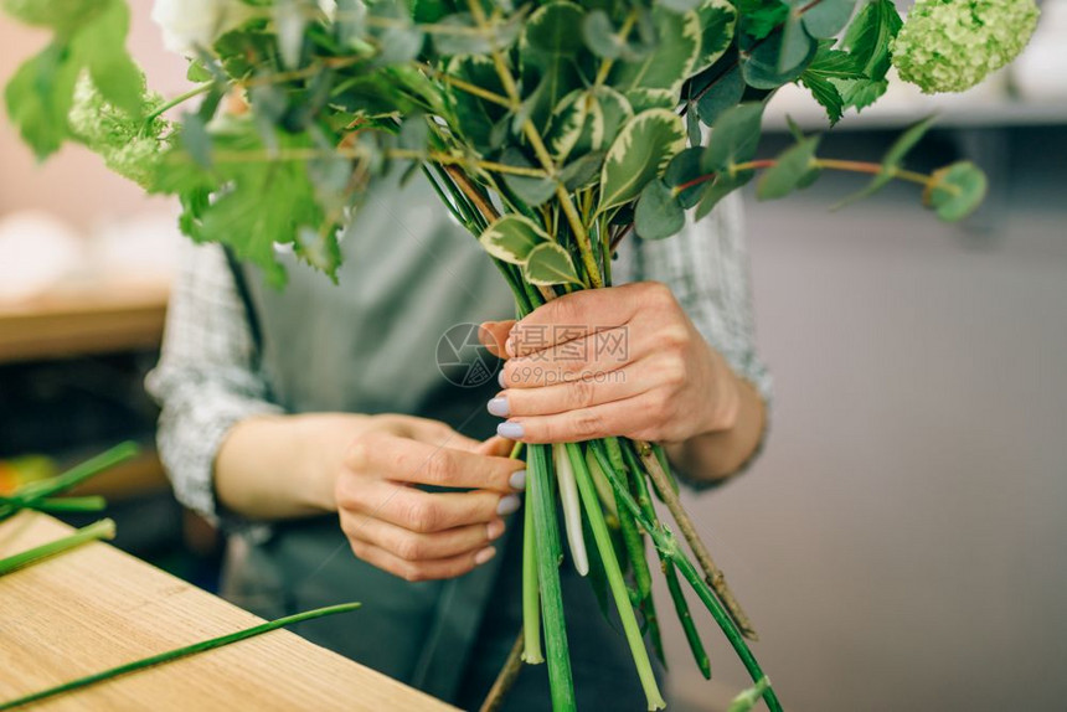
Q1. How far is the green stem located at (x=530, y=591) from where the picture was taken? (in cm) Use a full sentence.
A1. Looking through the camera, the green stem located at (x=530, y=591) is about 46 centimeters away.

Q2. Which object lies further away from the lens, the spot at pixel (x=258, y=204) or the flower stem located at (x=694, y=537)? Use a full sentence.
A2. Between the spot at pixel (x=258, y=204) and the flower stem located at (x=694, y=537), the object deeper in the scene is the flower stem located at (x=694, y=537).

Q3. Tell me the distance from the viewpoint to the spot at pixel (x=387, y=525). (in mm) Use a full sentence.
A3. The depth of the spot at pixel (x=387, y=525) is 506 millimeters.

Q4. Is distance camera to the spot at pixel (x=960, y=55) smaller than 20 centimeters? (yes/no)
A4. No

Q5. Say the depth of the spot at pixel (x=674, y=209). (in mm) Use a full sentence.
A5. The range from the camera to the spot at pixel (x=674, y=209) is 405 millimeters.

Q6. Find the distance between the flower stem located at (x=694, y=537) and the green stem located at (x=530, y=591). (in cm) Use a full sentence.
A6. As the crow flies, the flower stem located at (x=694, y=537) to the green stem located at (x=530, y=591) is 8 centimeters.

